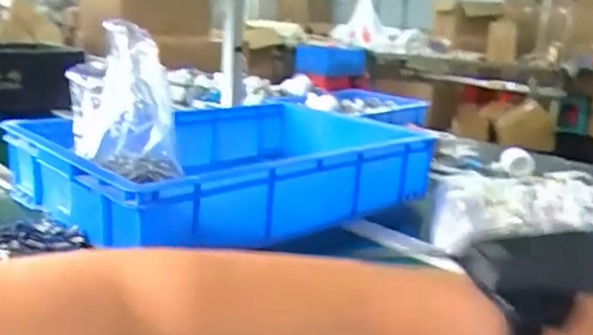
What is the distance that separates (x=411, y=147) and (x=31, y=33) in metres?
1.98

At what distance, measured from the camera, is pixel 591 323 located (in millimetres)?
278

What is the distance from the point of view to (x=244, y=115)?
1.22m

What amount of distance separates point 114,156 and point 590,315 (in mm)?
768

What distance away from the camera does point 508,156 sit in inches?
47.50

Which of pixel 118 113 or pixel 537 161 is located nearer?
pixel 118 113

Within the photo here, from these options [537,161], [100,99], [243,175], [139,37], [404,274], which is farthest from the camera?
[537,161]

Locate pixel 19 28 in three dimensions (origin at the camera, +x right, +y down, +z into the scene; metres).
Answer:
(-1.161, -0.582, 2.428)

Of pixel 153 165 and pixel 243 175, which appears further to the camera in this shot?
pixel 153 165

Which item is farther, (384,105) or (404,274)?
(384,105)

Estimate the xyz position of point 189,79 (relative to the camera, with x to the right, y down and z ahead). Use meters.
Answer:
(-0.388, -0.319, 2.100)

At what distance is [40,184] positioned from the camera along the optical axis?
2.813ft

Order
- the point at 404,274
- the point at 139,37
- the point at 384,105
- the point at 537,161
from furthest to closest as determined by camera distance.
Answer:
the point at 384,105 → the point at 537,161 → the point at 139,37 → the point at 404,274

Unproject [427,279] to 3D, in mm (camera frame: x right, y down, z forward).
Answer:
(66, 56, 289)

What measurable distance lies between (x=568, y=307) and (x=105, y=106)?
0.81m

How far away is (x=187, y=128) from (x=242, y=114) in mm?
121

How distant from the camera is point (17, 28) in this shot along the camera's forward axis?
2.44 m

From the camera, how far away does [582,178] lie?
3.827 ft

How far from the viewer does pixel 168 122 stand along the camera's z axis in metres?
0.93

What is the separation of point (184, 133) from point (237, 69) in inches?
23.98

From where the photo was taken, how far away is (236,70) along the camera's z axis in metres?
1.82

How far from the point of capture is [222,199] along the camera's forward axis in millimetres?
711

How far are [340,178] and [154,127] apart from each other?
31.6 centimetres
